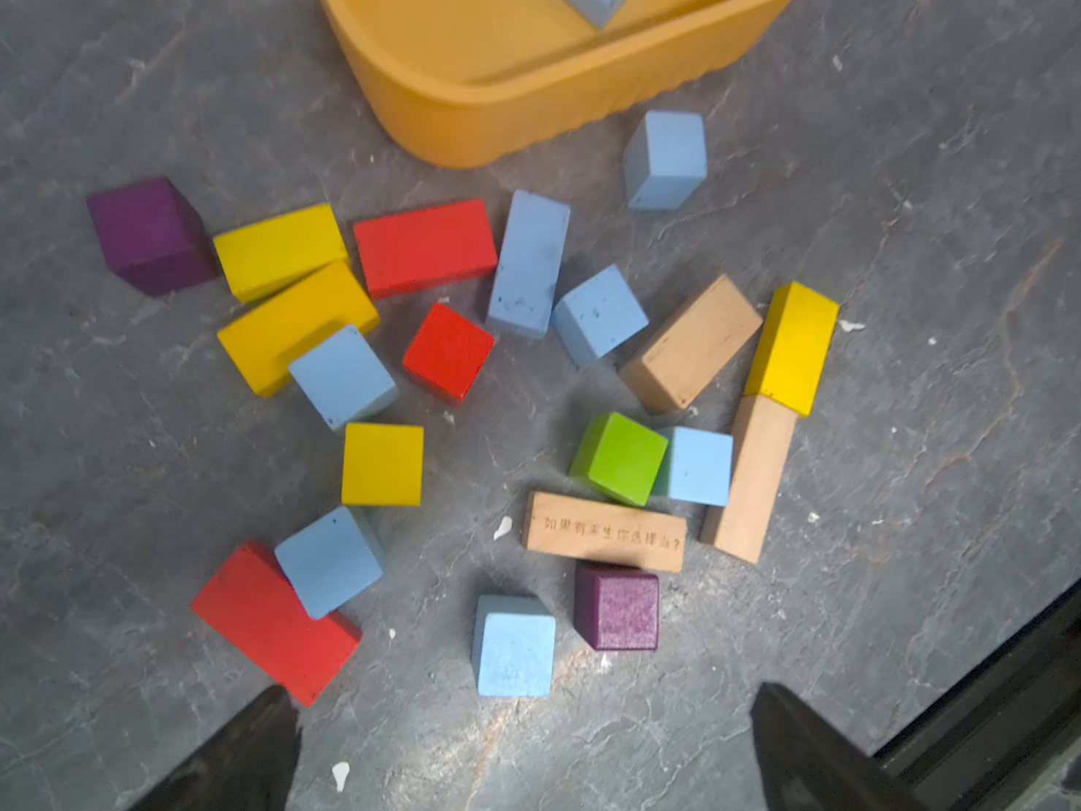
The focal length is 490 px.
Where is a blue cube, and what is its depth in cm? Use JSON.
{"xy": [515, 650], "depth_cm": 19.6}
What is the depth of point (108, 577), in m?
0.198
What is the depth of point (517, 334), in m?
0.240
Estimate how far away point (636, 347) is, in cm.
25.1
